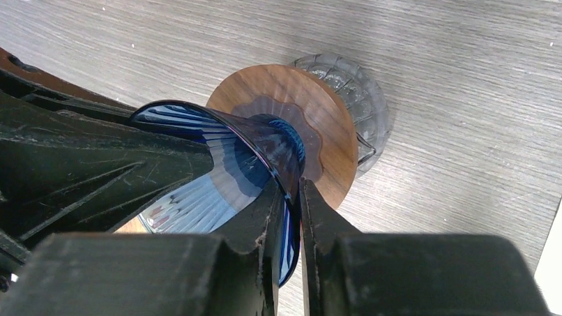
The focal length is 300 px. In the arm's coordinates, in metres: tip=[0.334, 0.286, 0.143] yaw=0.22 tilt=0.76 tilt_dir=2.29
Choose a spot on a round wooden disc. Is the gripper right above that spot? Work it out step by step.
Round wooden disc: pixel (279, 84)
Spot straight below the gripper: (305, 173)
Gap right in the image: about -0.016 m
Gap up in the image: about 0.048 m
Image right, in the arm's axes = (cos(yaw), sin(yaw)) = (cos(0.22), sin(0.22)) = (0.976, 0.218)
Image up, in the arm's axes = (-sin(yaw), cos(yaw)) = (-0.218, 0.976)
Move = gap right * image right + gap up * image up = -0.016 * (0.976, 0.218) + 0.048 * (-0.218, 0.976) = (-0.026, 0.043) m
New position = tip + move = (0.334, 0.286) + (-0.026, 0.043) = (0.308, 0.329) m
Length of the move = sqrt((-0.026)^2 + 0.043^2) = 0.050 m
Lined up (within 0.02 m)? 0.050 >= 0.02, so no
